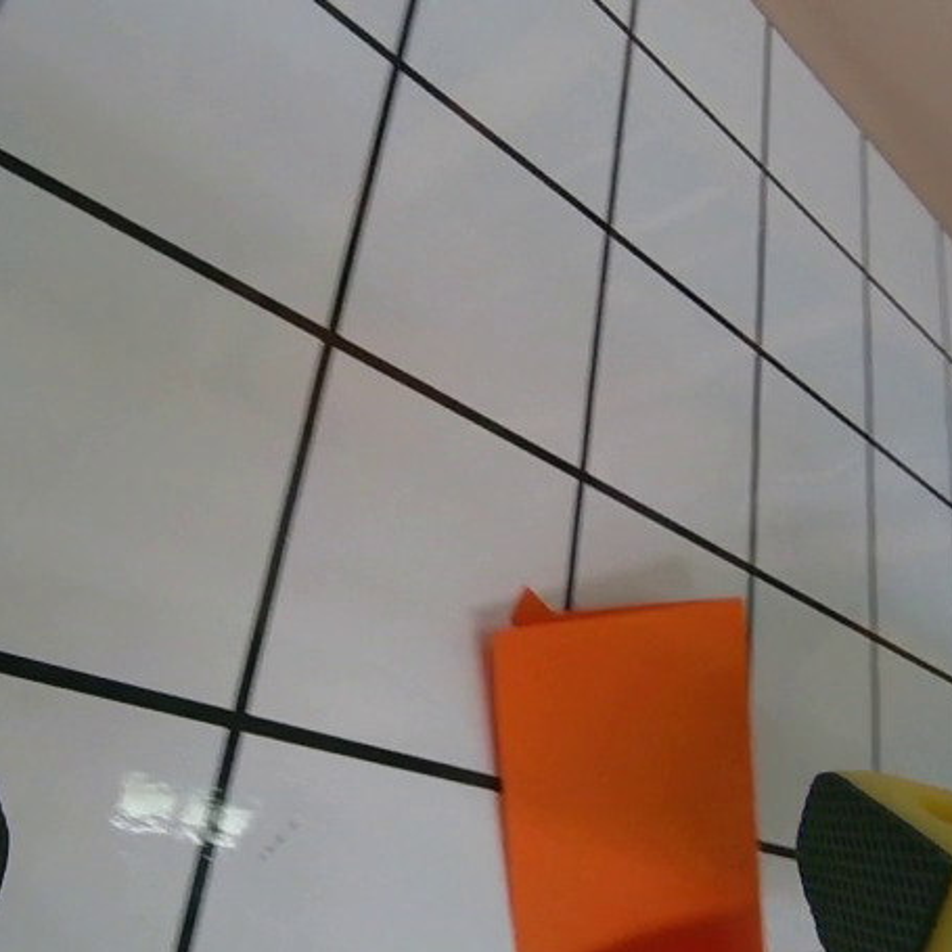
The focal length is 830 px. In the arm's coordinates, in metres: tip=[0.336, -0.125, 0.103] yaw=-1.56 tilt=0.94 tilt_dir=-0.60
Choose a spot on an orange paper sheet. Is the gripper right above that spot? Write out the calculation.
Orange paper sheet: pixel (624, 716)
Where the gripper would land: (111, 770)
Gap right in the picture: about 0.144 m
Gap up in the picture: about 0.011 m
Picture right, in the arm's axes = (cos(yaw), sin(yaw)) = (cos(-1.56), sin(-1.56)) = (0.011, -1.000)
Picture up, in the arm's axes = (-sin(yaw), cos(yaw)) = (1.000, 0.011)
Move = gap right * picture right + gap up * picture up = 0.144 * (0.011, -1.000) + 0.011 * (1.000, 0.011) = (0.013, -0.144) m
Goal = tip + move = (0.336, -0.125) + (0.013, -0.144) = (0.349, -0.269) m
Distance to move = sqrt(0.013^2 + (-0.144)^2) = 0.145 m
Lined up (within 0.02 m)? 0.145 >= 0.02, so no
